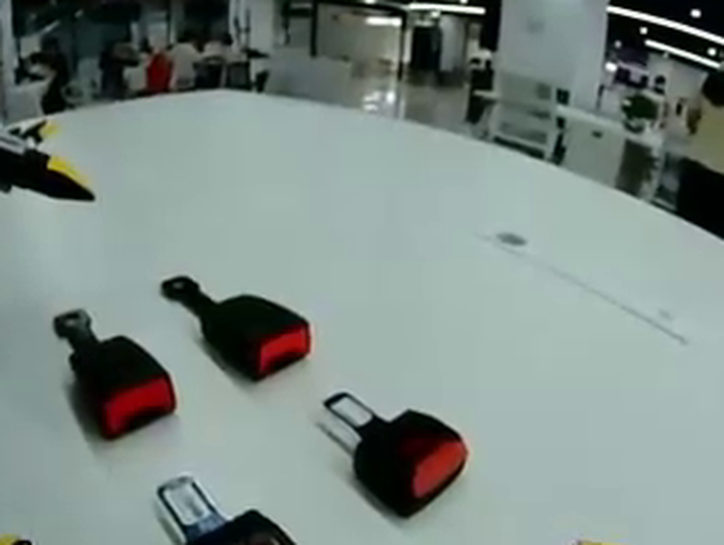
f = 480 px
* **the spot at (80,491) z distance from camera (cm):** 20.6
* **distant one of the spot at (652,294), the spot at (5,180):** spot at (652,294)
* **estimated 3D distance, the spot at (375,273) to the spot at (80,491) (cm):** 33.1
* **the spot at (5,180) / the spot at (518,187) distance (cm):** 80.9
* **larger camera distance the spot at (375,273) or the spot at (518,187):** spot at (518,187)
* **closest to lens, the spot at (584,291) or the spot at (445,96):** spot at (584,291)
